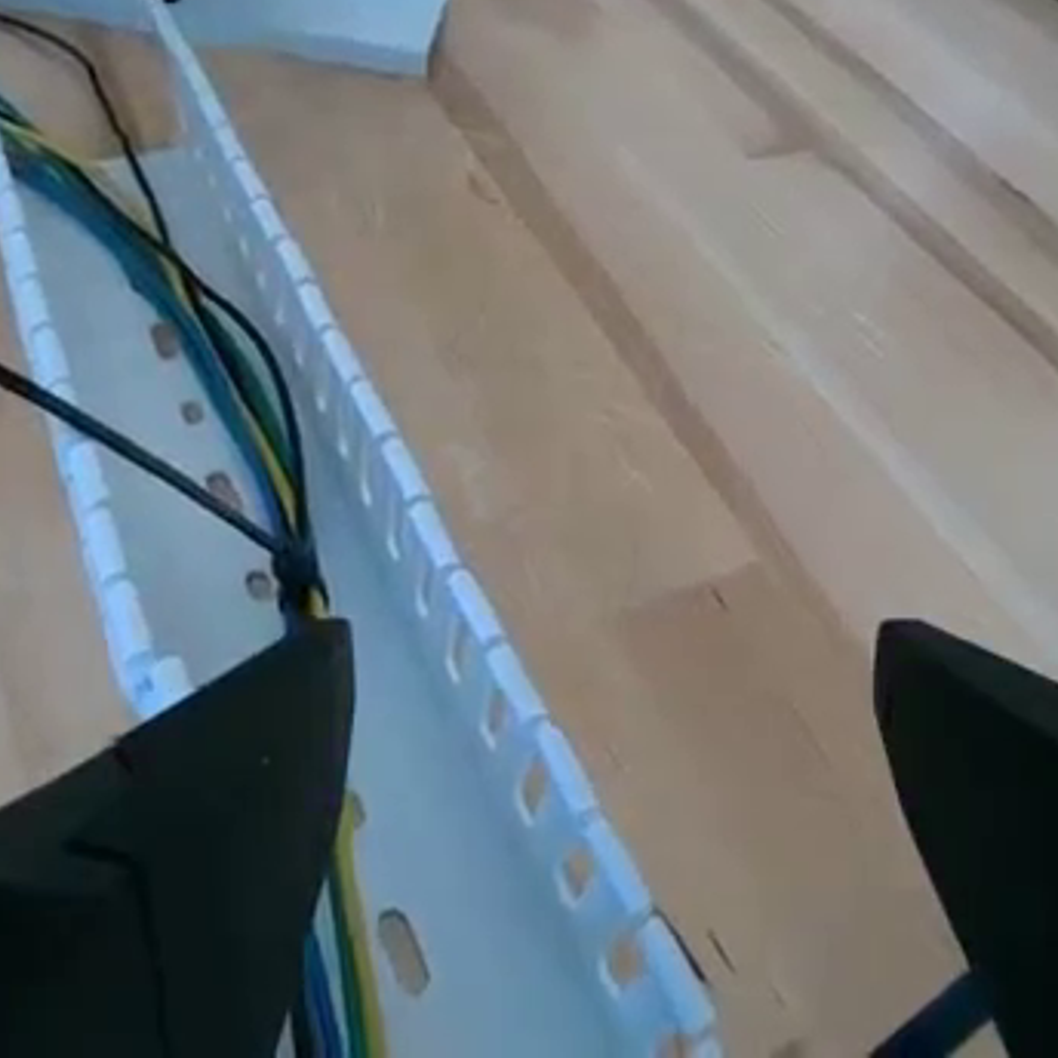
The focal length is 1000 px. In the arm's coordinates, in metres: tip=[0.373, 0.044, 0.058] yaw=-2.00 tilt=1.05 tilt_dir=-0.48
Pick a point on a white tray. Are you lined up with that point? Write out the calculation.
White tray: at (493, 856)
Where the gripper would land if lowered straight down: (576, 888)
Error right in the image ~ -0.014 m
Error up in the image ~ 0.006 m
Image right, in the arm's axes = (cos(yaw), sin(yaw)) = (cos(-2.00), sin(-2.00)) = (-0.416, -0.909)
Image up, in the arm's axes = (-sin(yaw), cos(yaw)) = (0.909, -0.416)
Move = error right * image right + error up * image up = -0.014 * (-0.416, -0.909) + 0.006 * (0.909, -0.416) = (0.011, 0.010) m
Target = tip + move = (0.373, 0.044) + (0.011, 0.010) = (0.384, 0.054) m
Distance to move = sqrt(0.011**2 + 0.010**2) = 0.015 m
Lined up (within 0.02 m)? 0.015 < 0.02, so yes
